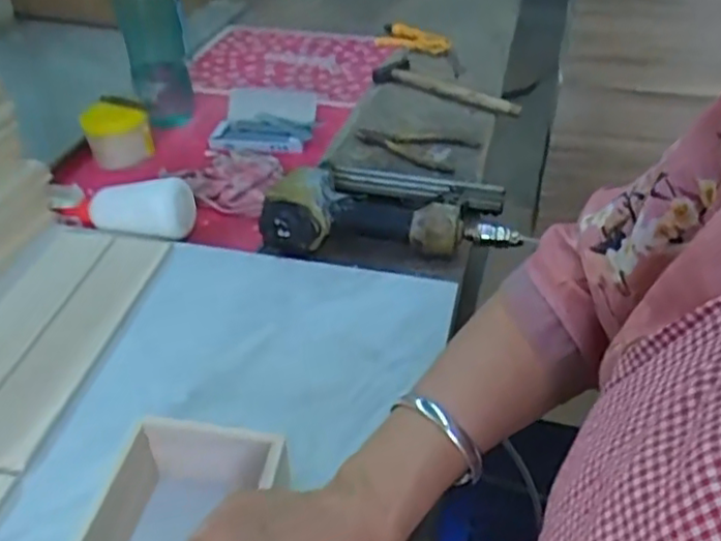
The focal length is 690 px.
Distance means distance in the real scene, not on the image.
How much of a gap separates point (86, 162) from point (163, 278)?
29.5cm

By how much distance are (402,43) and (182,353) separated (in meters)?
0.777

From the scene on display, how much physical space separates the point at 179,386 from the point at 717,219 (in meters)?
0.403

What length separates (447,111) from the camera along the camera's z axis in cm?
95.8

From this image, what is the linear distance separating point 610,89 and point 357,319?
0.605 metres

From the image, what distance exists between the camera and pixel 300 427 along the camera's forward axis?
20.20 inches

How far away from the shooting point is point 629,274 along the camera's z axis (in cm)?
35.0

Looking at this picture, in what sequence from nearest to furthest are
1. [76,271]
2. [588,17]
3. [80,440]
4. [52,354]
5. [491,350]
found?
[491,350]
[80,440]
[52,354]
[76,271]
[588,17]

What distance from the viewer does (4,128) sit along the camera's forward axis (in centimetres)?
64.3

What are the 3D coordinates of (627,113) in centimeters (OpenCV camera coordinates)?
(39.4, -23.2, 101.4)

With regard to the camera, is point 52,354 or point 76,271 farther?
point 76,271

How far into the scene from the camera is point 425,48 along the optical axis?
3.773 feet

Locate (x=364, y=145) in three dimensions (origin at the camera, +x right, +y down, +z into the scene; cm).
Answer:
(0.5, -16.5, 90.3)

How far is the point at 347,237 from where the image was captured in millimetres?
686

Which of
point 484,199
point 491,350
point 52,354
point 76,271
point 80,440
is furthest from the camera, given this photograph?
point 484,199

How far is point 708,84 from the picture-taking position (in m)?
1.021

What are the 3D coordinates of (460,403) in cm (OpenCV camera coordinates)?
(5.7, 7.6, 39.3)

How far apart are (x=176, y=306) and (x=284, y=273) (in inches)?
4.10

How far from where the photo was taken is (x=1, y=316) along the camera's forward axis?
1.984 ft

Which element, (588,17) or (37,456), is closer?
(37,456)

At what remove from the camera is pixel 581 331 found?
15.50 inches

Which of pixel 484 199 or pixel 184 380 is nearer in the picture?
pixel 184 380

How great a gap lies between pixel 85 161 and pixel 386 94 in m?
0.436
